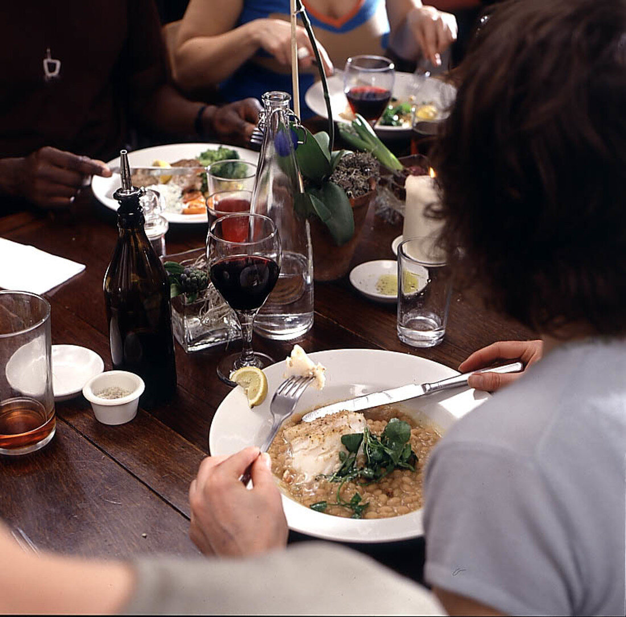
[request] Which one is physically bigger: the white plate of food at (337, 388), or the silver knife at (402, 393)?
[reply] The white plate of food
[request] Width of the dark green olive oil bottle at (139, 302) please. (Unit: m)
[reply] 0.063 m
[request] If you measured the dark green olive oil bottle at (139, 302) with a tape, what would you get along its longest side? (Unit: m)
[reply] 0.257 m
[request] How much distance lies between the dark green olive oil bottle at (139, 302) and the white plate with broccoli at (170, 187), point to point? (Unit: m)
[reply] 0.528 m
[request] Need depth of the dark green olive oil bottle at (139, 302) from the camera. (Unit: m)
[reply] 1.153 m
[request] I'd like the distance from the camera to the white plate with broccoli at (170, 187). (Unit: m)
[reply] 1.652 m
